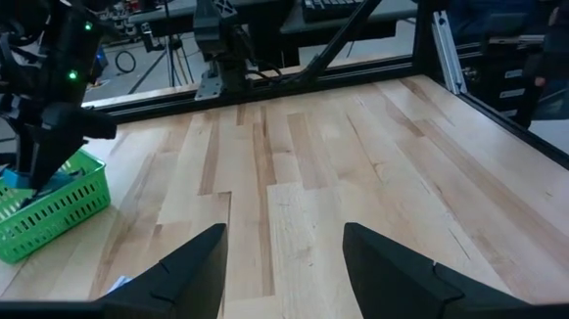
Question: What forward advance puts the fingertips level with the green basket at <8, 231>?
Answer: roughly 19.1 centimetres

Question: The green basket at <8, 231> sits on which side of the fingers, left or right?
Answer: left

